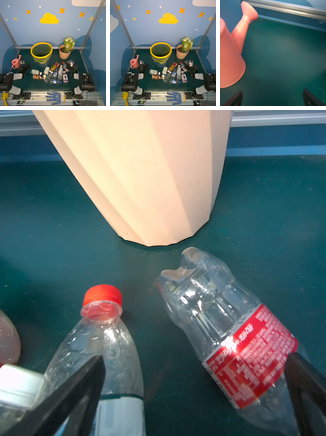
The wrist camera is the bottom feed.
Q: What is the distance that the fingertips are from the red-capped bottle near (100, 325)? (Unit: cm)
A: about 7.6 centimeters
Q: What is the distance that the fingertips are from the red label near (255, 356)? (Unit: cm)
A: about 4.1 centimeters
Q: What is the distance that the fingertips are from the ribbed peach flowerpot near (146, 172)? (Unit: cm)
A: about 13.2 centimeters
